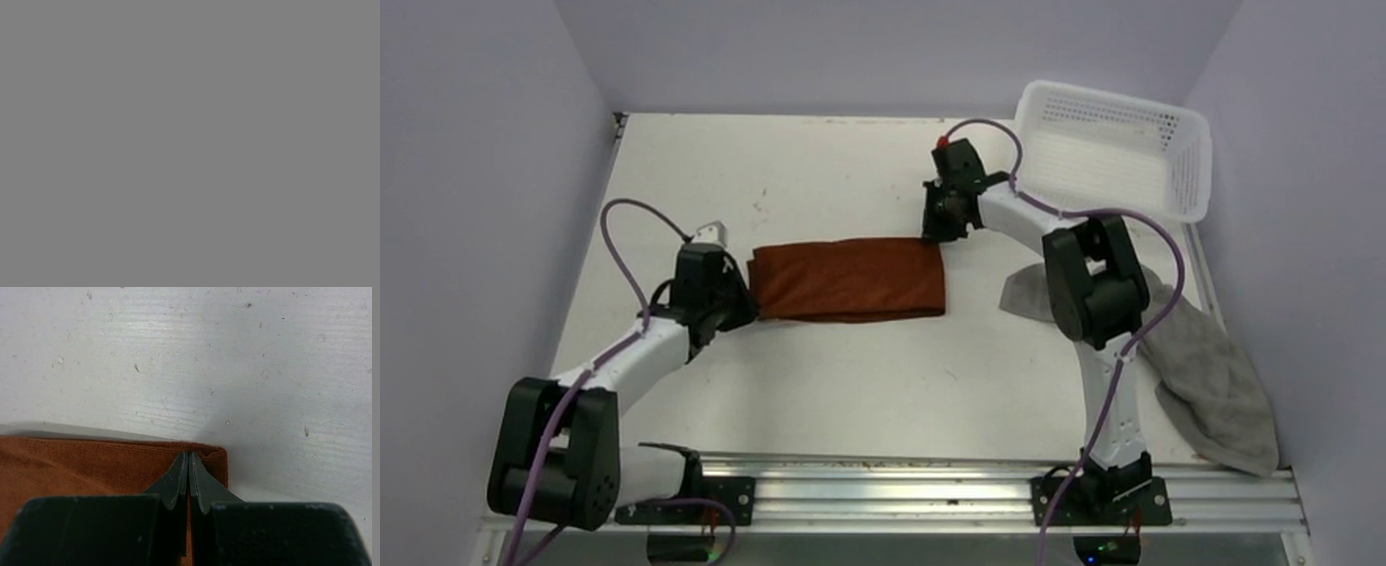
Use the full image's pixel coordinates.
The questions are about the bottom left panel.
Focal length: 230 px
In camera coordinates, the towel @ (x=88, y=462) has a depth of 6.8 in.
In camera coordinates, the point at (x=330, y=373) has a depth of 4.4 in.
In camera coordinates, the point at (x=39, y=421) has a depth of 7.3 in.
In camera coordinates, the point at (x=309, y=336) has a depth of 4.3 in.
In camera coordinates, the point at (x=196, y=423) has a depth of 5.7 in.
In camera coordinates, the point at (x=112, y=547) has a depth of 1.2 in.
